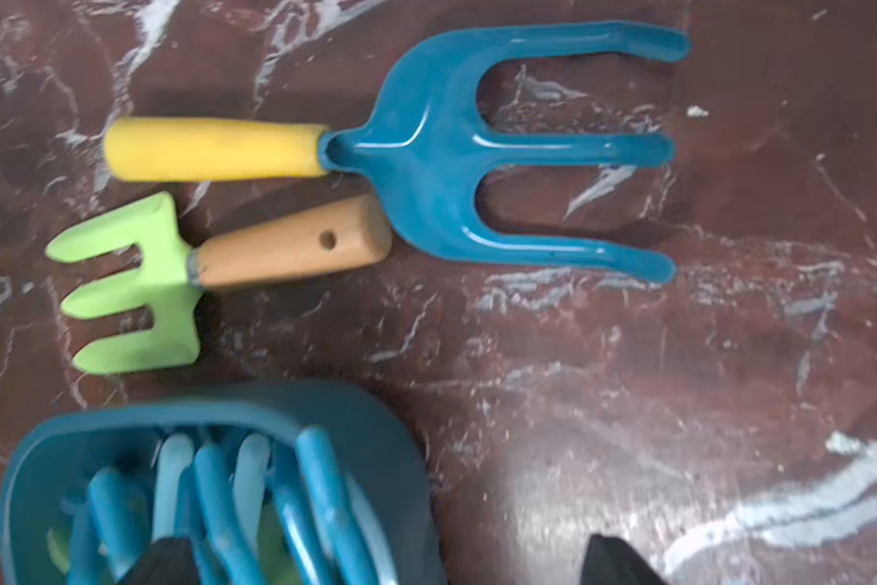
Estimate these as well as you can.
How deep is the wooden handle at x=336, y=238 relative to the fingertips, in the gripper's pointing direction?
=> 11.0 centimeters
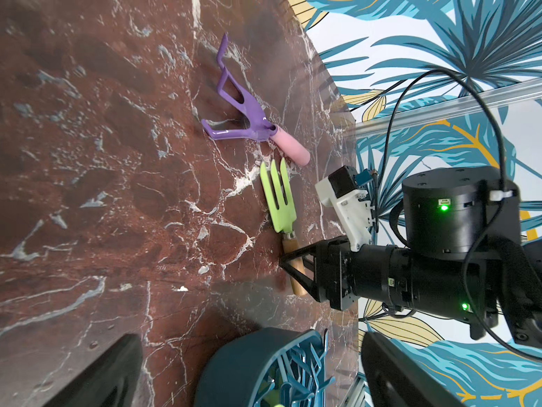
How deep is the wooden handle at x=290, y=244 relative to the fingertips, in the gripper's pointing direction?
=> 22.3 centimeters
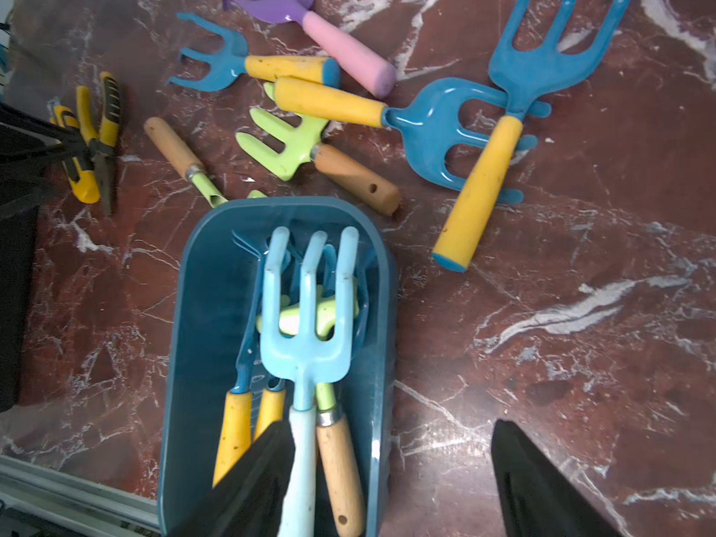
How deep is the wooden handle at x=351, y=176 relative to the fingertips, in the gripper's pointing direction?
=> 17.6 centimeters
